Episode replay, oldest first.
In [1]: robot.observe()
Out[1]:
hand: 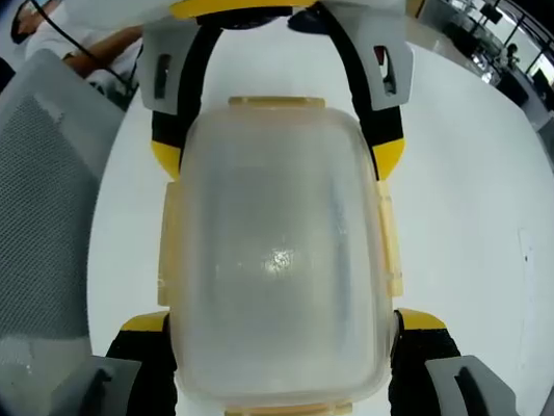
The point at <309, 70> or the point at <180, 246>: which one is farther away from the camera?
point at <309, 70>

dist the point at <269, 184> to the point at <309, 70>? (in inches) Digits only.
8.9

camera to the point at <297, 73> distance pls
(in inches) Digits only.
9.7

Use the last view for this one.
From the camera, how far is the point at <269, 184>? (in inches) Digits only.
4.4

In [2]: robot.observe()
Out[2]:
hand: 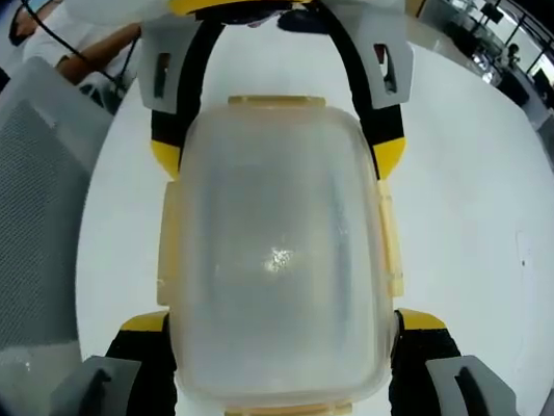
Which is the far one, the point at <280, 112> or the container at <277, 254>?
point at <280, 112>

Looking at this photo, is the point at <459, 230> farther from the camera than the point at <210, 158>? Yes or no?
yes

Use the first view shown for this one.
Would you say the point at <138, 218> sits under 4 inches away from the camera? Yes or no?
no

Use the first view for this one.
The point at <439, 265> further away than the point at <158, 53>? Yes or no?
yes

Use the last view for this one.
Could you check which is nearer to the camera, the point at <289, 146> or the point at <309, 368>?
point at <309, 368>

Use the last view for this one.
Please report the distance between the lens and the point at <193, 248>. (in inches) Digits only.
3.8

